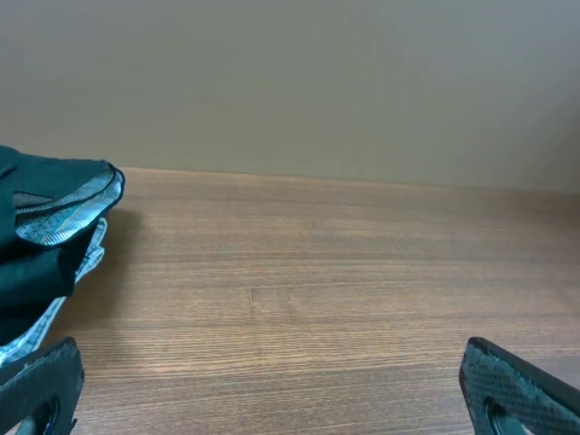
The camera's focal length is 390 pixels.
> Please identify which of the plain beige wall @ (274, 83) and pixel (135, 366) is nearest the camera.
Pixel (135, 366).
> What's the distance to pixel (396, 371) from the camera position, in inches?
Roughly 12.9 in.
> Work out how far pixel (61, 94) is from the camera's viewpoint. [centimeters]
Roughly 50.4 cm.
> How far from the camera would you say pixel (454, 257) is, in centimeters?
Roughly 50.6 cm.
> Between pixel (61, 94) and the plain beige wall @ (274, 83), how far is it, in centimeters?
Roughly 28.7 cm.
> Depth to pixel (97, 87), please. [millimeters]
Roughly 508 mm.
